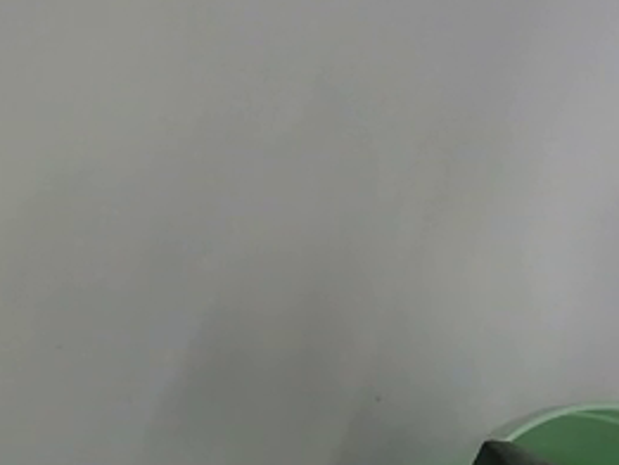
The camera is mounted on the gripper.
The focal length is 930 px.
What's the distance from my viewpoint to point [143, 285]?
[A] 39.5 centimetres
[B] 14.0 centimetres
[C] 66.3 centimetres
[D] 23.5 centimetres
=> [A] 39.5 centimetres
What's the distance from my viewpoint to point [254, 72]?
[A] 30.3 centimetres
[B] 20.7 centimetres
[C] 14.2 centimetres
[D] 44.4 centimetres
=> [D] 44.4 centimetres
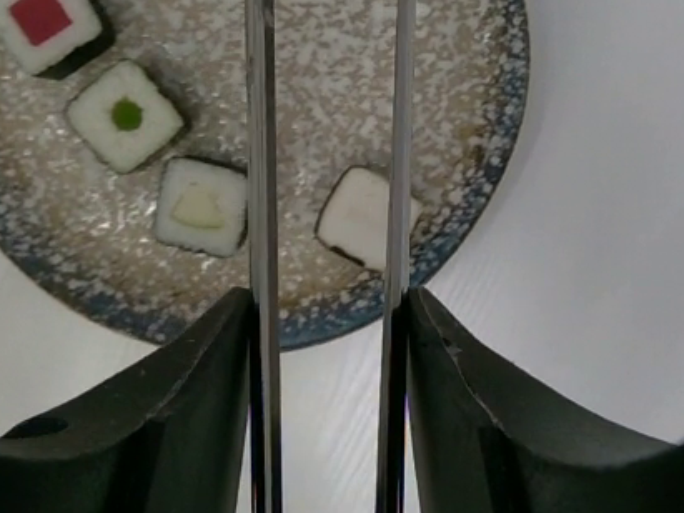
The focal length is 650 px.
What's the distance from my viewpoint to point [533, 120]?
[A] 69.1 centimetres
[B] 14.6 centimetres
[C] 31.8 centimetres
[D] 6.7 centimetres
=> [C] 31.8 centimetres
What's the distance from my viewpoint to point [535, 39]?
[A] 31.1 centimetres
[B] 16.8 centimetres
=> [A] 31.1 centimetres
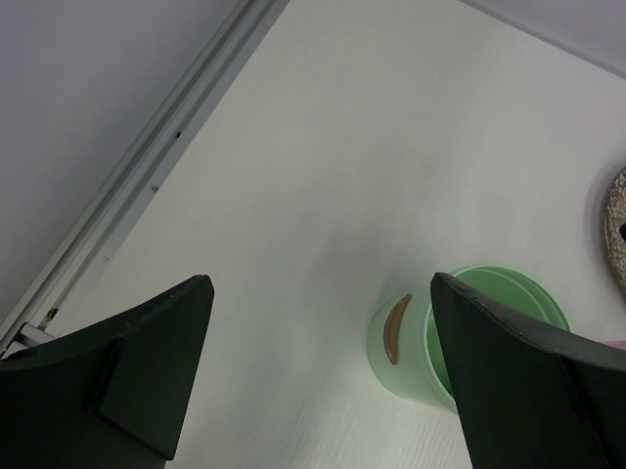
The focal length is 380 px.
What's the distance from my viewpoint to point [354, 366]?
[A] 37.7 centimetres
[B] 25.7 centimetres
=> [A] 37.7 centimetres
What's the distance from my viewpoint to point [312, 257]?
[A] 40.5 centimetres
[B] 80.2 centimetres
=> [A] 40.5 centimetres
